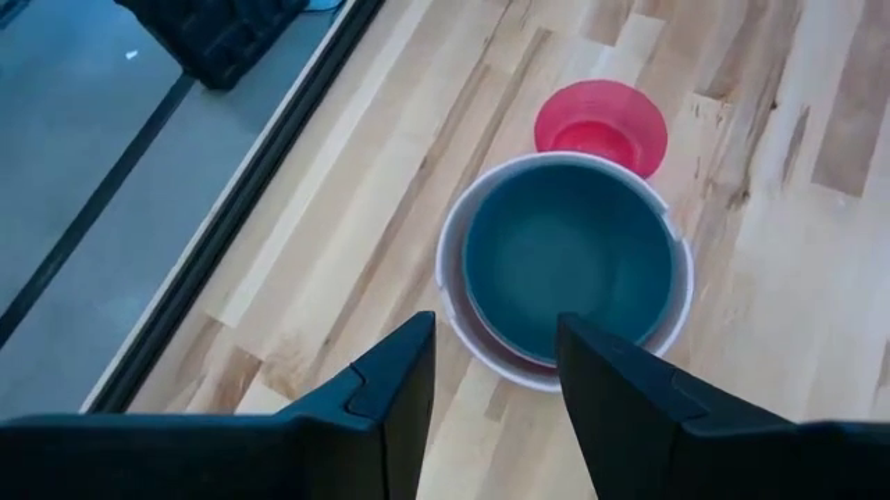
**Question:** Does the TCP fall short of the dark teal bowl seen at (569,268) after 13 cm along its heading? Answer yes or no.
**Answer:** Yes

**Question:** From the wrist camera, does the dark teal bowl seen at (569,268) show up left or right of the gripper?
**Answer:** Right

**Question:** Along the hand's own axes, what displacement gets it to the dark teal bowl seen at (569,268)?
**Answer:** Right 8.7 cm, down 8.0 cm, forward 24.5 cm

